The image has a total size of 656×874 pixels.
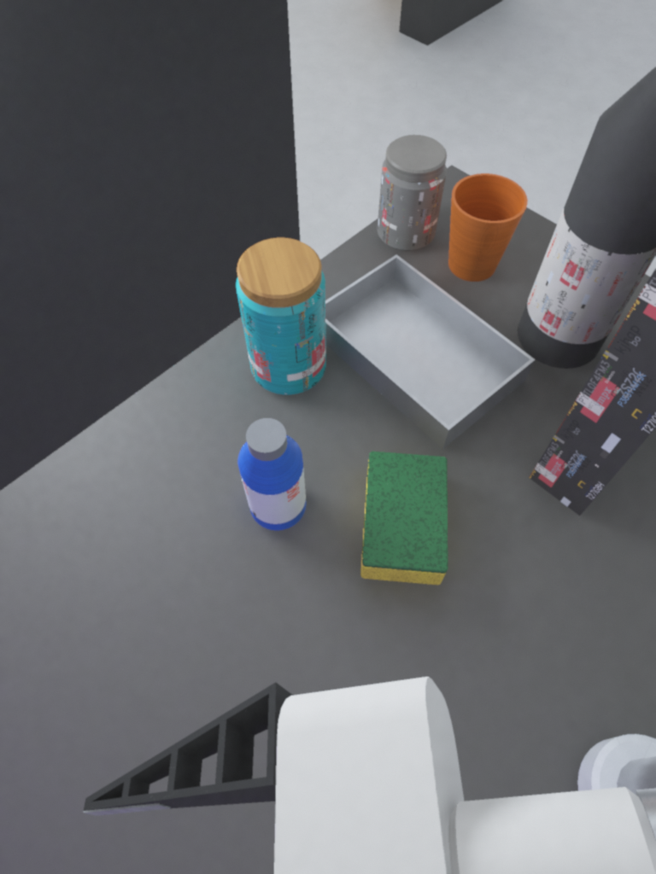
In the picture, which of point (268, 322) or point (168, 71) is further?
point (168, 71)

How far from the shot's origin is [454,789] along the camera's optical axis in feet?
0.757

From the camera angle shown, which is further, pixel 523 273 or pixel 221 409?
pixel 523 273

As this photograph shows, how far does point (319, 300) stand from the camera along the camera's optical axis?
0.532 metres

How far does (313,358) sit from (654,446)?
338 millimetres

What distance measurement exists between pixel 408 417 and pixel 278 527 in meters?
0.171

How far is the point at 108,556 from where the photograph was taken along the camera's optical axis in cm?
54.2

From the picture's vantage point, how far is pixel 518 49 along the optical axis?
2.261m

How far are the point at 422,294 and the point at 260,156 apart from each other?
48.5cm

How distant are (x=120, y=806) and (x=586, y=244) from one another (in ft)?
1.669

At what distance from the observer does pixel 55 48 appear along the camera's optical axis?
677 mm

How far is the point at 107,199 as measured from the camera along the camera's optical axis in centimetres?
84.2

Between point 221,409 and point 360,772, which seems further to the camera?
point 221,409

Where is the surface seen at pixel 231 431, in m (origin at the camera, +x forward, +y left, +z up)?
(0.607, 0.094, 0.005)

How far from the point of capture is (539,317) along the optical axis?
612 millimetres

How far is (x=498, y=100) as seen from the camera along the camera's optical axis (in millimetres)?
2098

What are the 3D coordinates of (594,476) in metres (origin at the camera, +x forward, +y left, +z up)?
(0.509, -0.219, -0.033)
